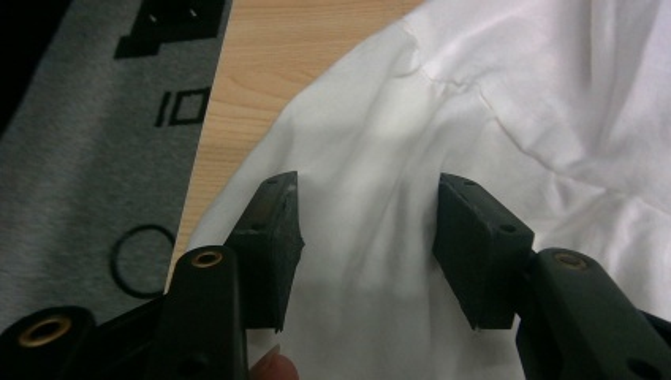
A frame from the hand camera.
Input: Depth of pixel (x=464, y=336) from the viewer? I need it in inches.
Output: 3.3 inches.
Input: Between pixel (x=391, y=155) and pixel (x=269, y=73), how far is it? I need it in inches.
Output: 2.9 inches.
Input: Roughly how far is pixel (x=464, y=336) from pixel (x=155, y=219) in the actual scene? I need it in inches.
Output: 33.4 inches.
